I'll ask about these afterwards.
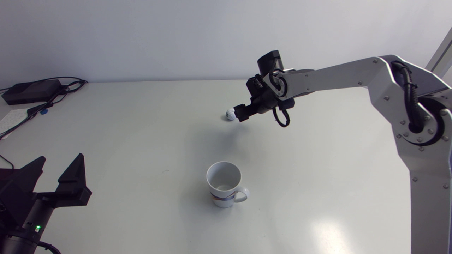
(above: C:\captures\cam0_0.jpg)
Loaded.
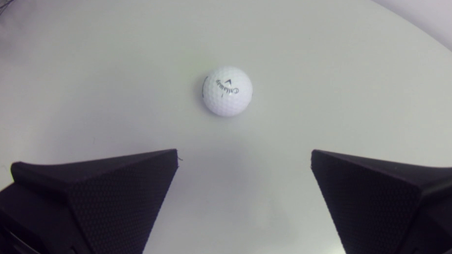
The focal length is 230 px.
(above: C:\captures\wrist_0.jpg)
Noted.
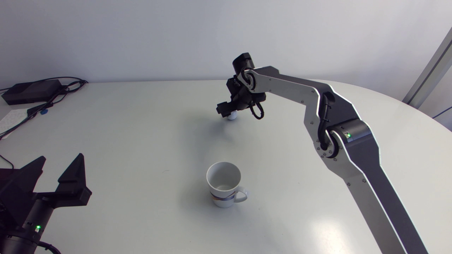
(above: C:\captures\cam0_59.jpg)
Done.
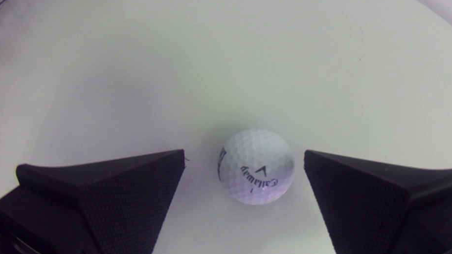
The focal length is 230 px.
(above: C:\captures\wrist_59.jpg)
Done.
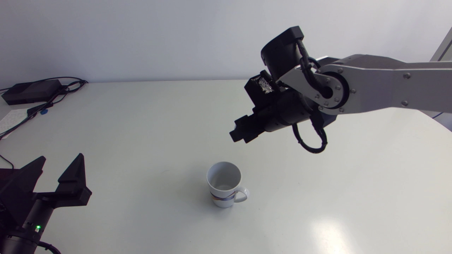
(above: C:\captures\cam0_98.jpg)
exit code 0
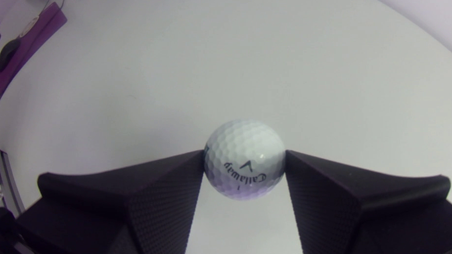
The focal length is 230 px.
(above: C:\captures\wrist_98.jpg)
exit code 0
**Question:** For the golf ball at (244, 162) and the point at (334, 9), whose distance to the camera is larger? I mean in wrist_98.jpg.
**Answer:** That's the point at (334, 9).

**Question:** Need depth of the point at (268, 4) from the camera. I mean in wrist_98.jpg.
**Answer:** I'd say 40.2 cm.

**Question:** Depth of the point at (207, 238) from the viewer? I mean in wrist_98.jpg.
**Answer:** Approximately 24.7 cm.

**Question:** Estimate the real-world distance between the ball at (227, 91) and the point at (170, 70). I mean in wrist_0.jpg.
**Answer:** roughly 9.1 cm

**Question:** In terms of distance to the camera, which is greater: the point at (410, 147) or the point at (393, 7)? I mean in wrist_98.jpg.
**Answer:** It's the point at (393, 7).

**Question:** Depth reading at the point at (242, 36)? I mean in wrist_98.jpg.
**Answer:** Close to 36.9 cm.

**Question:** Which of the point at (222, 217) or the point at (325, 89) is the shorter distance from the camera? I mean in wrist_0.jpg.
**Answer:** I'd say the point at (222, 217).

